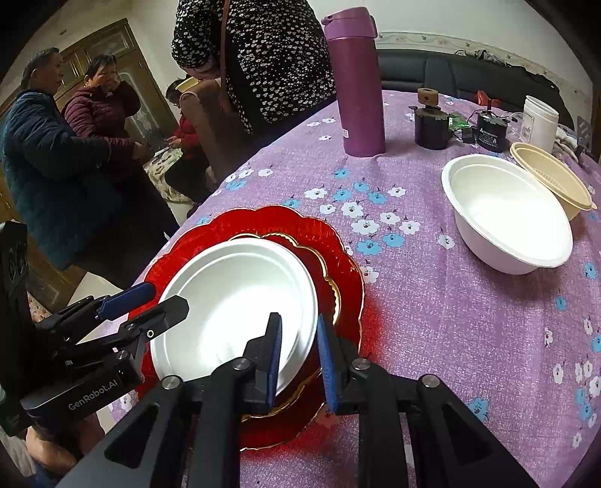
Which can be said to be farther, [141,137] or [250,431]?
[141,137]

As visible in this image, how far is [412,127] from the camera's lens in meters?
0.337

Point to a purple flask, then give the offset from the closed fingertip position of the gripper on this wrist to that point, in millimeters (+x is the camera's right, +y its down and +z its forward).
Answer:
(357, 82), offset (75, -258, 91)

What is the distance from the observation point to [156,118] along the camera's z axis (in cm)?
225.1

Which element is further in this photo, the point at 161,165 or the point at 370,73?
the point at 161,165

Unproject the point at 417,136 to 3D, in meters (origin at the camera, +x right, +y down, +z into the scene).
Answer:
(0.192, -0.194, 0.291)

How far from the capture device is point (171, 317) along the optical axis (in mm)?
137

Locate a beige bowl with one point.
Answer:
(552, 184)

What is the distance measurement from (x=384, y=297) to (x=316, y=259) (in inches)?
2.53

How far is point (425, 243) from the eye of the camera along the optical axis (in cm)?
19.4

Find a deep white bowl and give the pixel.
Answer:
(507, 217)

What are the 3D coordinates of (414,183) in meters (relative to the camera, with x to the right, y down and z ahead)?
(0.142, -0.091, 0.242)

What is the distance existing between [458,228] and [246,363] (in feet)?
0.684

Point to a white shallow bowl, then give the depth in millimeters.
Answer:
(240, 300), 176 millimeters

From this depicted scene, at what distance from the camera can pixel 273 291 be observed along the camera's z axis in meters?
0.166

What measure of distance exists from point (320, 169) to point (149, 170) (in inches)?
90.90

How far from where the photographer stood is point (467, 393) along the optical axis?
0.361 ft

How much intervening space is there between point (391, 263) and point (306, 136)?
0.302 meters

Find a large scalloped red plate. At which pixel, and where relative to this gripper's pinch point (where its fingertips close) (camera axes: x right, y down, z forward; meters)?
(263, 225), offset (-0.032, -0.067, 0.079)

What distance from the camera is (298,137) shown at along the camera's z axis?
381 mm

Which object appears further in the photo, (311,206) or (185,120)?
(185,120)

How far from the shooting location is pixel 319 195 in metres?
0.272
